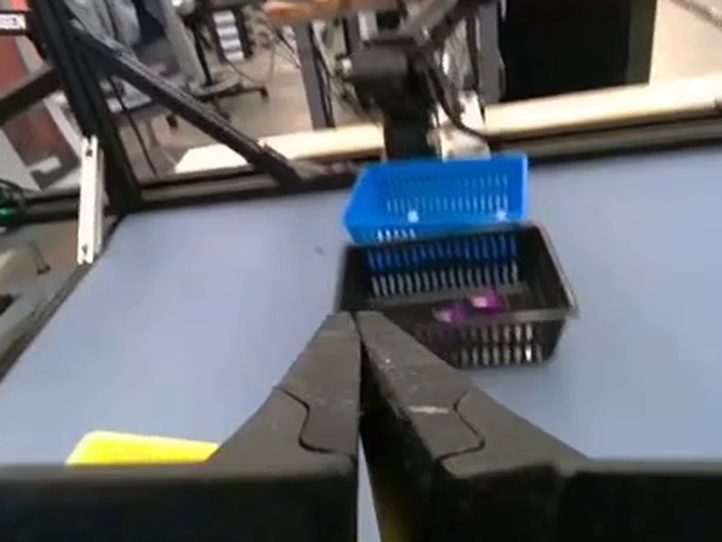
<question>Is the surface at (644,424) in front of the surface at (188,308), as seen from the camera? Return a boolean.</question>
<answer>true</answer>
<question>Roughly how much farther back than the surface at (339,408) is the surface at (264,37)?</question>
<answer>Something like 1988mm.</answer>
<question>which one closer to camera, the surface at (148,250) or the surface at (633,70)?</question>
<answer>Pretty sure it's the surface at (148,250).</answer>
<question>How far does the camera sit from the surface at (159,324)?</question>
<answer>Roughly 529mm.</answer>
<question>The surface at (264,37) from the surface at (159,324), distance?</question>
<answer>My estimate is 1773mm.</answer>
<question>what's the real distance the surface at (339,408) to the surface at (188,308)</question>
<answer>Approximately 499mm.</answer>
